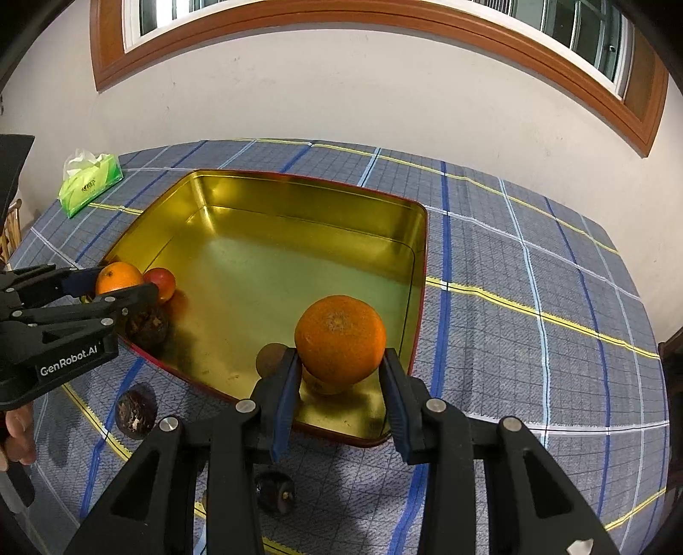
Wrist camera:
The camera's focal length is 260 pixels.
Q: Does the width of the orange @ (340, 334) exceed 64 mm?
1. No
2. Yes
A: 1. No
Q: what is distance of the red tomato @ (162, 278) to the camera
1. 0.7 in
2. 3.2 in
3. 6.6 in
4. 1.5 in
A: 3. 6.6 in
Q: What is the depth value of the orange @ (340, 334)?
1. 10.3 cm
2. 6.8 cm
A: 1. 10.3 cm
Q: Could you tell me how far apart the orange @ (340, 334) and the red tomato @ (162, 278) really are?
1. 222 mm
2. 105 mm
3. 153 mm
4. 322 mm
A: 3. 153 mm
